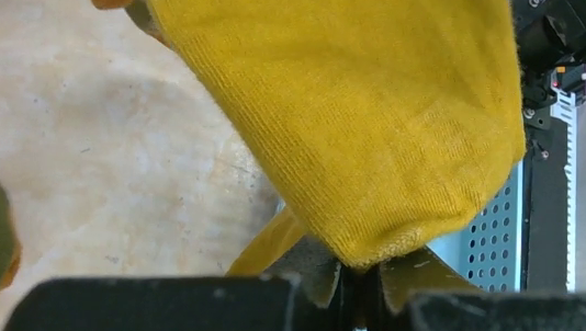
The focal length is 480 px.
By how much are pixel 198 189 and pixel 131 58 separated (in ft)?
0.436

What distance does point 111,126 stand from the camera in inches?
16.60

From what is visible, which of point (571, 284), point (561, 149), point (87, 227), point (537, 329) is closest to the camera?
point (537, 329)

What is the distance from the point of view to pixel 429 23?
0.355 feet

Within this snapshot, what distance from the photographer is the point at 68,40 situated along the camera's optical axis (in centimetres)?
43.3

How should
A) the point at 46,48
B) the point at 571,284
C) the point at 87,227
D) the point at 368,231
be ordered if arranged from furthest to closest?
the point at 571,284 → the point at 46,48 → the point at 87,227 → the point at 368,231

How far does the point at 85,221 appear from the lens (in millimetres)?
397

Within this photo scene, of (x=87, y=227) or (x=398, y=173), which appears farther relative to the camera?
(x=87, y=227)

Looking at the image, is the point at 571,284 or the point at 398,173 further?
the point at 571,284

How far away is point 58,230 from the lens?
1.282 ft

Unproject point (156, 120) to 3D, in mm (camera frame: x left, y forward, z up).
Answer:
(117, 433, 40)

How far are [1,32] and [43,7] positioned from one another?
3.9 cm

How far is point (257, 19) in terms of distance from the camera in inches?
3.97

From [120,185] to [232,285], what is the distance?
0.398 meters

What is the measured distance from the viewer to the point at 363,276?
79 mm

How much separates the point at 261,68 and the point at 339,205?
1.22 inches

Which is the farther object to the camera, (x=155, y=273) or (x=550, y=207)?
(x=550, y=207)

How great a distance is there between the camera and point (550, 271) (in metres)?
0.482

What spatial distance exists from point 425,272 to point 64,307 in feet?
0.192

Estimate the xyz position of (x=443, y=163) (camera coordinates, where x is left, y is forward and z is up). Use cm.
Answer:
(-3.1, 9.5, 0.0)

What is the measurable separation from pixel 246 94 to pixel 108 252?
340 millimetres

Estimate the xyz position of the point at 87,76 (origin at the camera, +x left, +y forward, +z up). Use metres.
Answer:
(0.173, 0.428, 0.077)

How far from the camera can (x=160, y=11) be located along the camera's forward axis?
9.6 cm
